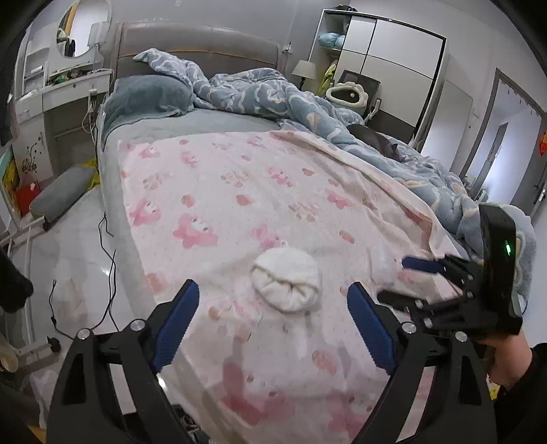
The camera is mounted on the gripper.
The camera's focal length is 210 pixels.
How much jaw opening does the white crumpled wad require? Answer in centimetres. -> Side to side, the width of the white crumpled wad is about 6.7 cm.
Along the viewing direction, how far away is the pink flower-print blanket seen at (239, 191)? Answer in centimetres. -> The scene depth at the pink flower-print blanket is 34.2 cm.
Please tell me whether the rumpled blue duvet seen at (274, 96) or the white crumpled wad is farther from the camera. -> In terms of distance to the camera, between the rumpled blue duvet and the white crumpled wad the larger belongs to the rumpled blue duvet.
